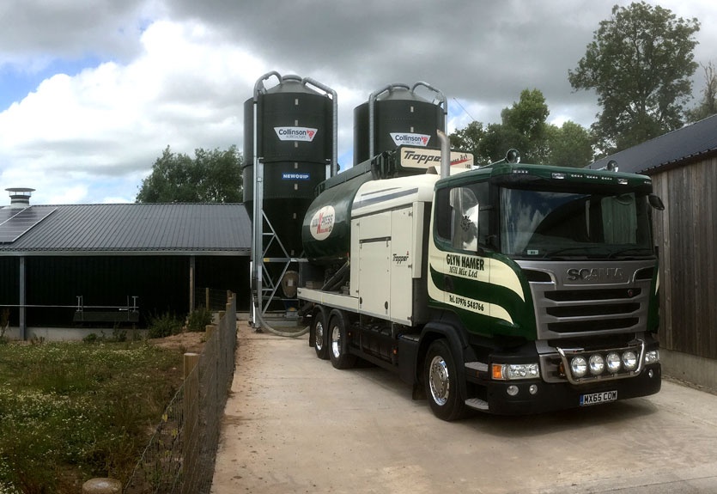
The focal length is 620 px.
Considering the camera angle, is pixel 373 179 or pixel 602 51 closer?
pixel 373 179

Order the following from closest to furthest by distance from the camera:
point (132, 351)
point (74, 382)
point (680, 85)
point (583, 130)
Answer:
point (74, 382), point (132, 351), point (680, 85), point (583, 130)

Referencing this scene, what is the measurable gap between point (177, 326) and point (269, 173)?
612 centimetres

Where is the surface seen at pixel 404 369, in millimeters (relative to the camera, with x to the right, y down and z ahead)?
(606, 1636, 8250)

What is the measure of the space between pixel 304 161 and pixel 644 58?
95.8 ft

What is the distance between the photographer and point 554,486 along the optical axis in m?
5.28

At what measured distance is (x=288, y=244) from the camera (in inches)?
649

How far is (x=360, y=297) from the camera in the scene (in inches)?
387

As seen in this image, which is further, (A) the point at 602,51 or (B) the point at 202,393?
(A) the point at 602,51

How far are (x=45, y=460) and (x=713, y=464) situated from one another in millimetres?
6132

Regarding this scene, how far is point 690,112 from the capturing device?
36.2m

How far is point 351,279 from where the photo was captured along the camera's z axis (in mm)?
10250

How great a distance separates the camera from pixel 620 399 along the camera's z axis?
23.1 feet

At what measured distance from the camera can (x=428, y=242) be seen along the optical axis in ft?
26.2

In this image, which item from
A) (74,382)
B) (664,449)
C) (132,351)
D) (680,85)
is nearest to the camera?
(664,449)

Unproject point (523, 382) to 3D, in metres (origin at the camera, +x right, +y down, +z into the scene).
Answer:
(1.72, 1.41, 6.44)

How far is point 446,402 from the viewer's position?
7.23 m

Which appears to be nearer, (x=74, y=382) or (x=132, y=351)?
(x=74, y=382)

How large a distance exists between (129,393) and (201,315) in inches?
398

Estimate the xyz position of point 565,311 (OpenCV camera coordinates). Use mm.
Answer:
(2167, 674, 6484)

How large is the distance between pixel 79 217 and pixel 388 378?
19.4 metres

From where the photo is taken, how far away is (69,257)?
21312 millimetres

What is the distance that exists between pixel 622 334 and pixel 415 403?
2.80 meters
